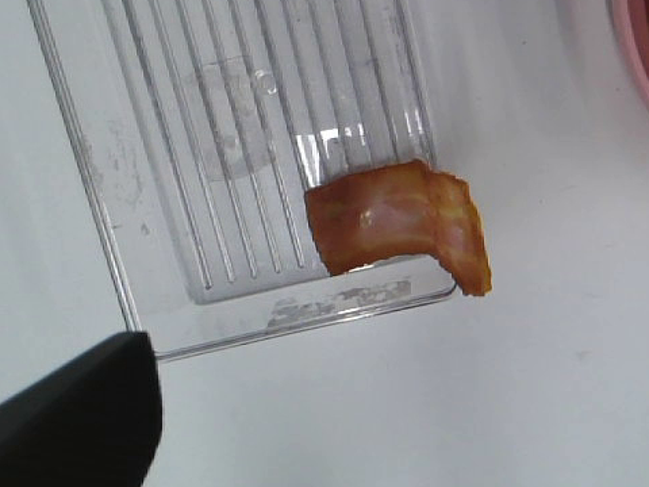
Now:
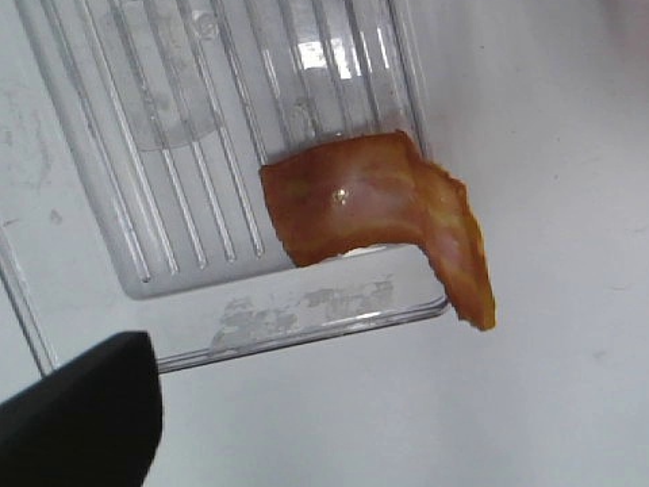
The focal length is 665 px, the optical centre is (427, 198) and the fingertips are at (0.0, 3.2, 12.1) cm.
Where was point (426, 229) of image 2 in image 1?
[437, 232]
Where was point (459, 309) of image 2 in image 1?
[463, 286]
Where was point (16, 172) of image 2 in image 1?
[121, 190]
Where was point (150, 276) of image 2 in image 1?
[211, 285]
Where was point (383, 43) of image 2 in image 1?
[403, 96]
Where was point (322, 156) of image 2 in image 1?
[354, 182]
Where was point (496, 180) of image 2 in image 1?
[493, 203]
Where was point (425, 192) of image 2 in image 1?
[436, 198]
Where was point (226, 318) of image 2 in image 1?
[276, 311]
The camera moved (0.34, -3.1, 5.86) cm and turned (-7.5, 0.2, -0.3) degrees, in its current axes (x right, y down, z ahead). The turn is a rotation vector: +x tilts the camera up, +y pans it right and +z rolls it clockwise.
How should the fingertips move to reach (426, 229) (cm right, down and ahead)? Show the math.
Same point in image 1: (437, 232)
Lens distortion: small
Corrected for the turn = (437, 232) rotated by (7.5, -0.2, 0.3) degrees = (435, 145)
Parallax in y = 145 - 229 = -84 px
Pixels from centre = 145 - 198 = -53 px
Depth = (focal length * move down - pixels from centre * move ahead) / parallax = (665 * (-3.1) - (-53) * 5.86) / (-84) = (-2061.5 - (-310.58)) / (-84) = -1750.92 / (-84) = 20.8 cm
Right of the camera = (x - centre x) * depth / focal length = (426 - 427) * 20.8 / 665 = 0.0 cm
Down from the camera = (y - centre y) * depth / focal length = (229 - 198) * 20.8 / 665 = 1.0 cm
From the fingertips = (right, down, depth) - fingertips = (0.0, 1.0, 20.8) - (0.0, 3.2, 12.1) = (0.0, -2.2, 8.7) cm
Between the fingers? no
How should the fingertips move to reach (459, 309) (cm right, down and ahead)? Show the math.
Same point in image 1: (463, 286)
Lens distortion: small
Corrected for the turn = (463, 286) rotated by (7.5, -0.2, 0.3) degrees = (460, 199)
Parallax in y = 199 - 309 = -110 px
Pixels from centre = 199 - 198 = 1 px
Depth = (focal length * move down - pixels from centre * move ahead) / parallax = (665 * (-3.1) - 1 * 5.86) / (-110) = (-2061.5 - 5.86) / (-110) = -2067.36 / (-110) = 18.8 cm
Right of the camera = (x - centre x) * depth / focal length = (459 - 427) * 18.8 / 665 = 0.9 cm
Down from the camera = (y - centre y) * depth / focal length = (309 - 198) * 18.8 / 665 = 3.1 cm
From the fingertips = (right, down, depth) - fingertips = (0.9, 3.1, 18.8) - (0.0, 3.2, 12.1) = (0.9, -0.1, 6.7) cm
Between the fingers? no
